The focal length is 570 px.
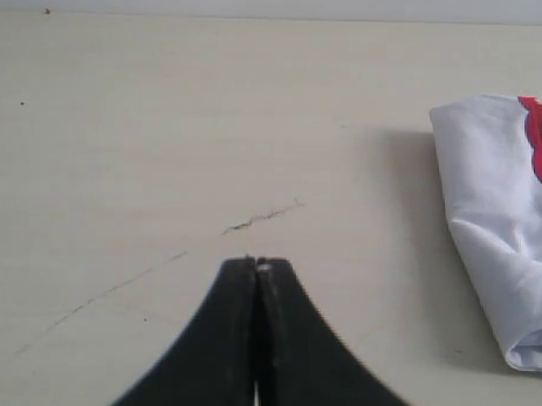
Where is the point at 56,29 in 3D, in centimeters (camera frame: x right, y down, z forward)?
(-23.3, -18.8, 60.9)

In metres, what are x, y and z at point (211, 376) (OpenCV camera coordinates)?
(-0.008, 0.022, 0.077)

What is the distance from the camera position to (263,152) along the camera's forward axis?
1.483 ft

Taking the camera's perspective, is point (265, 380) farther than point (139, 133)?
No

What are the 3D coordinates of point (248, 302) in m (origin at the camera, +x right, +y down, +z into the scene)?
(-0.004, 0.016, 0.098)

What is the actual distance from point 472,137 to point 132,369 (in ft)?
0.915

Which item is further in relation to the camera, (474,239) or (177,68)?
(177,68)

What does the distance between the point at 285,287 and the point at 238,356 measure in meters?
0.023

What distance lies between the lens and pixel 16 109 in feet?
1.594

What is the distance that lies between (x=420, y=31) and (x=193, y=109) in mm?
301

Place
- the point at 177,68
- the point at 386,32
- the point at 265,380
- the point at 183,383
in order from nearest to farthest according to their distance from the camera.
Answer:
the point at 183,383 → the point at 265,380 → the point at 177,68 → the point at 386,32

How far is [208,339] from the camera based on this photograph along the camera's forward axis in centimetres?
8.6

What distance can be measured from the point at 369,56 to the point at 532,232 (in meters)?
0.288

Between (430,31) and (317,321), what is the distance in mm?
617

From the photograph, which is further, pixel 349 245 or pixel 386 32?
pixel 386 32

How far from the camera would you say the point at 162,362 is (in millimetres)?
81

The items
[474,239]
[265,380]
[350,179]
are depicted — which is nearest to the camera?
[265,380]

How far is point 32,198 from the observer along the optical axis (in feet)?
1.312

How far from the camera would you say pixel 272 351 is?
0.279ft

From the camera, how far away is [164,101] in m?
0.506

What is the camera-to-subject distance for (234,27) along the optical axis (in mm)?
635

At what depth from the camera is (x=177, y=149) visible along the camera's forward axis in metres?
0.451

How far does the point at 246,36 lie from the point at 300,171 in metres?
0.245
